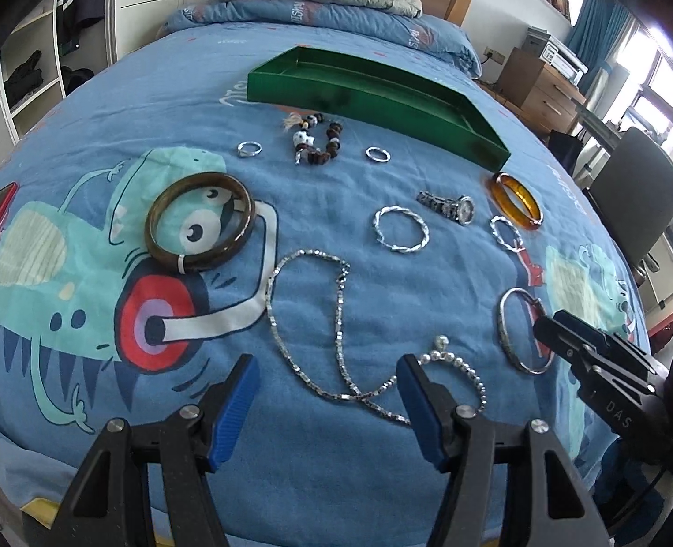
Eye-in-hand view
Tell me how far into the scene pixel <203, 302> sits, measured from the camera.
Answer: Approximately 13.2 cm.
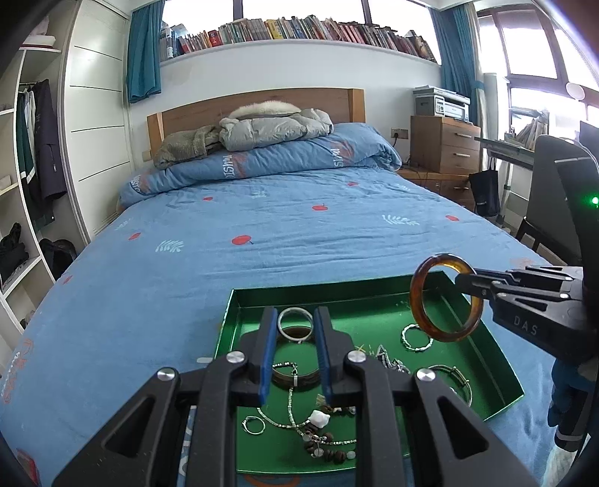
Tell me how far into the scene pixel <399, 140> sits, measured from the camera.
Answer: Approximately 158.2 cm.
